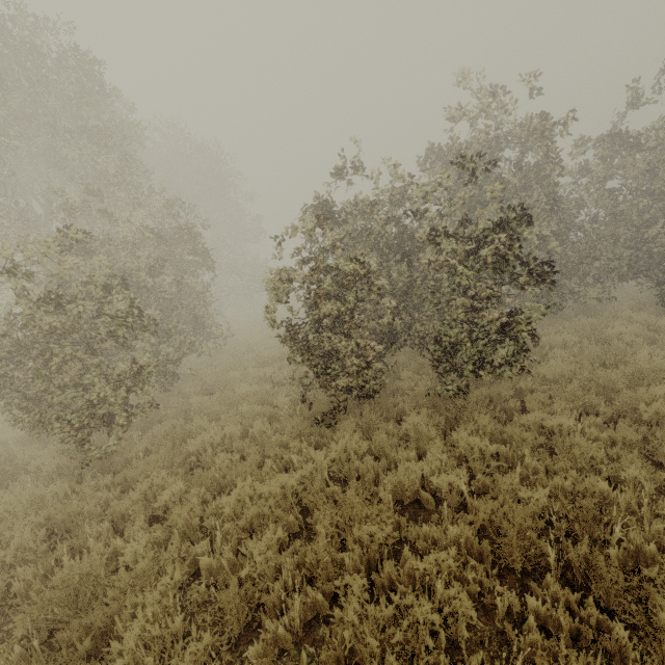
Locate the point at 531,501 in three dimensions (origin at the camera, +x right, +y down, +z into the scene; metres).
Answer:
(2.41, 2.04, 4.02)

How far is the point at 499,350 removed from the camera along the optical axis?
5.59 metres

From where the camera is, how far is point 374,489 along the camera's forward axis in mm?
4777

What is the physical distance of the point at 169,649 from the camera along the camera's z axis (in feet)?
9.93

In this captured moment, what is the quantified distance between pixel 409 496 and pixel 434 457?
2.58 feet

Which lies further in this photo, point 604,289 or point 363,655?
point 604,289

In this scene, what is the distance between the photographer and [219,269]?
2539 cm

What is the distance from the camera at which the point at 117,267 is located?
853cm

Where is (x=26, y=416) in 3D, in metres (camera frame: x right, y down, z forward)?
(-5.51, 1.51, 5.99)

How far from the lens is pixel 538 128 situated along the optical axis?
27.7 ft

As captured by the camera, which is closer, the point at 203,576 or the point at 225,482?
the point at 203,576

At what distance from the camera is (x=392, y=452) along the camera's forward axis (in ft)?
17.0

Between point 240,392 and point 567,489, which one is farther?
point 240,392

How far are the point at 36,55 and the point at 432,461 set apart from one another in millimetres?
14512

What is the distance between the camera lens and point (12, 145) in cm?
979

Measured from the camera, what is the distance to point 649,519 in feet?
12.3

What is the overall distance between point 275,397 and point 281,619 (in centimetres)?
594

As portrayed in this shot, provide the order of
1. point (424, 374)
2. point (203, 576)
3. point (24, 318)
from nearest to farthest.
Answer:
point (203, 576) → point (24, 318) → point (424, 374)

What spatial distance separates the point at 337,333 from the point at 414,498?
320 centimetres

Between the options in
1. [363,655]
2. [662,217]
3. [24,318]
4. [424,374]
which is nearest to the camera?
[363,655]

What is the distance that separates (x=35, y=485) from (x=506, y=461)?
8428mm

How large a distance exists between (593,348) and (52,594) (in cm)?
1063

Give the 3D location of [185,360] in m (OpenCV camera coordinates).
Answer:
(-5.88, 1.10, 13.30)
